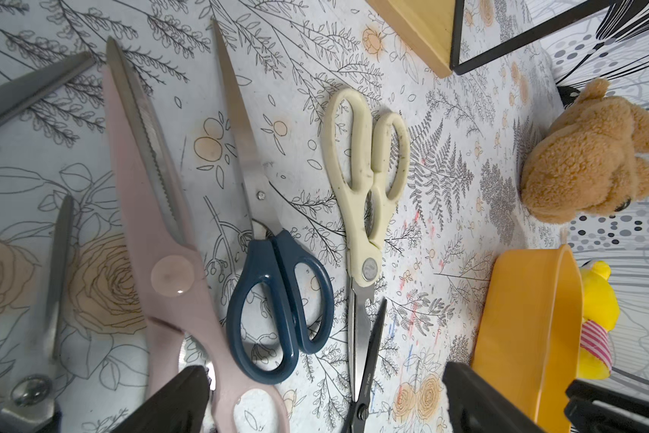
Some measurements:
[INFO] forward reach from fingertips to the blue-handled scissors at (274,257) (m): 0.05
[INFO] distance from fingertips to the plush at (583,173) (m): 0.41
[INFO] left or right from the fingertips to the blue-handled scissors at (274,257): left
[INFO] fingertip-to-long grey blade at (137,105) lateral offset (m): left: 0.07
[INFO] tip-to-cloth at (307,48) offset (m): left: 0.01, up: 0.11 and forward: 0.12
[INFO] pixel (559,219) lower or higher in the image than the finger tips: higher
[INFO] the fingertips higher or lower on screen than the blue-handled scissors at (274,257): lower
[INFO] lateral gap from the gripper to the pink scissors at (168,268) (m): left: 0.06
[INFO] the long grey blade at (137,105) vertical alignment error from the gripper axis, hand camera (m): up: 0.08
